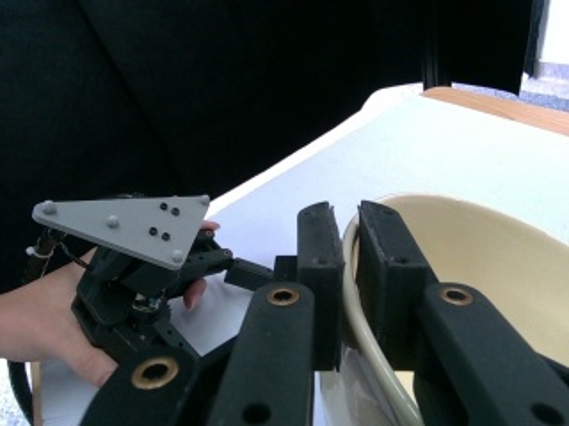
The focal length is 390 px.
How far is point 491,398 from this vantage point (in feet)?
0.15

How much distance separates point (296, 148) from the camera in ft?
4.61

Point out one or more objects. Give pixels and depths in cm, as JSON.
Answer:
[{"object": "cream bowl", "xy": [539, 293], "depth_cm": 15.6}]

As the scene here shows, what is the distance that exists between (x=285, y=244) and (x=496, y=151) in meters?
0.23

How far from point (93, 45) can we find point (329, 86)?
0.75m

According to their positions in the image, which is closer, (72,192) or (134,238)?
(134,238)

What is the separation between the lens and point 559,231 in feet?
0.92

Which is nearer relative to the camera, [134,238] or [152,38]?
[134,238]

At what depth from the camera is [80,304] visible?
237mm

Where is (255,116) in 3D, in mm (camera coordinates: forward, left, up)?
(1264, 92, 315)

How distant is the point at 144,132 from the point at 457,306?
1.14 meters

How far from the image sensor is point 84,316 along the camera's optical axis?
235mm

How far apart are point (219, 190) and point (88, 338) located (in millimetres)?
1091

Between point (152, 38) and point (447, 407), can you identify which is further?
point (152, 38)

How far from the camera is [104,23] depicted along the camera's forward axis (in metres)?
0.95

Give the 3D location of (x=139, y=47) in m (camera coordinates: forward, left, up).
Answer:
(1.009, 0.367, 0.425)

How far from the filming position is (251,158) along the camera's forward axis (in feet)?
4.35

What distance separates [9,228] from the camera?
1.00m
